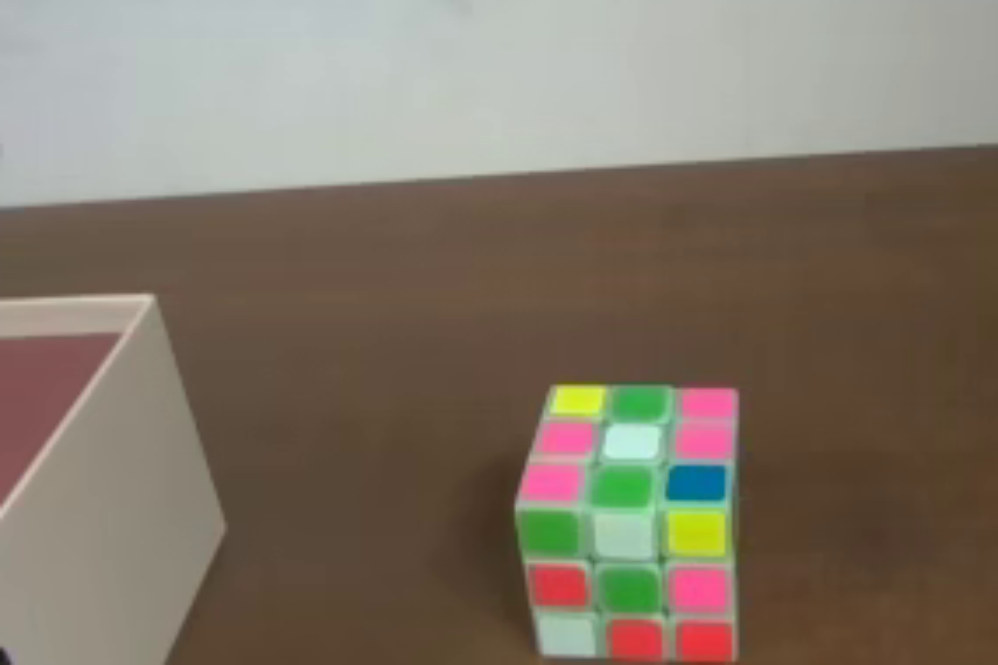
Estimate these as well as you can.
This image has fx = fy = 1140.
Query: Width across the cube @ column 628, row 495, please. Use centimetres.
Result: Roughly 5.6 cm
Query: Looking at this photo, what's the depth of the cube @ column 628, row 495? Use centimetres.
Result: Roughly 29.7 cm
